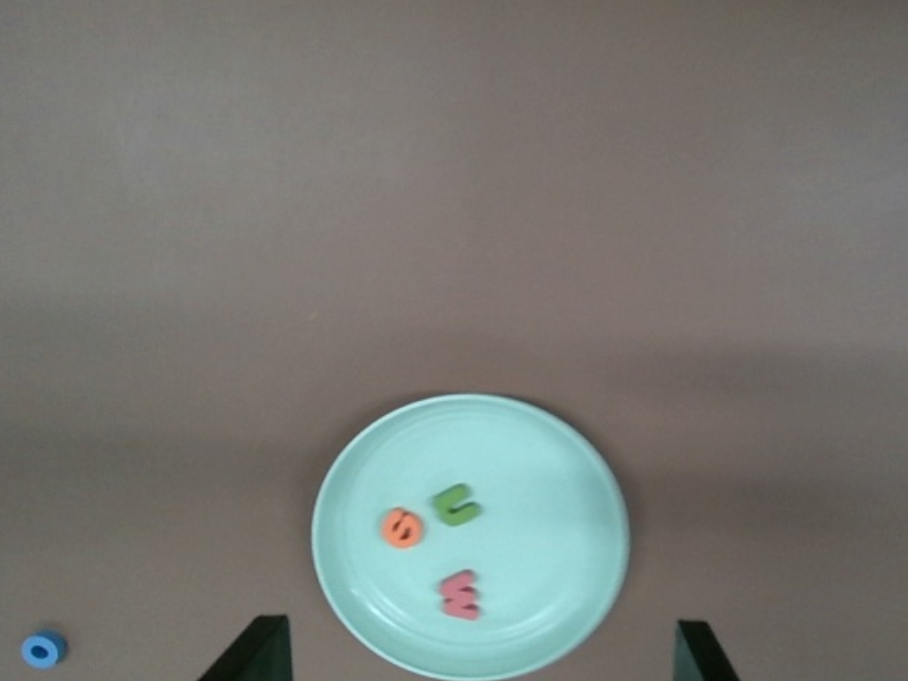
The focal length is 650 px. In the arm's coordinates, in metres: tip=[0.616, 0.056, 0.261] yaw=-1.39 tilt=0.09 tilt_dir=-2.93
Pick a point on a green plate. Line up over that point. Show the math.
Green plate: pixel (544, 496)
Spot straight below the gripper: (508, 412)
Error right in the image ≈ 0.023 m
Error up in the image ≈ -0.060 m
Image right, in the arm's axes = (cos(yaw), sin(yaw)) = (cos(-1.39), sin(-1.39)) = (0.180, -0.984)
Image up, in the arm's axes = (-sin(yaw), cos(yaw)) = (0.984, 0.180)
Move = error right × image right + error up × image up = 0.023 × (0.180, -0.984) + (-0.060) × (0.984, 0.180) = (-0.055, -0.033) m
New position = tip + move = (0.616, 0.056) + (-0.055, -0.033) = (0.561, 0.023) m
Length of the move = √((-0.055)² + (-0.033)²) = 0.064 m
Lined up to begin with (within 0.02 m)? 0.064 ≥ 0.02, so no
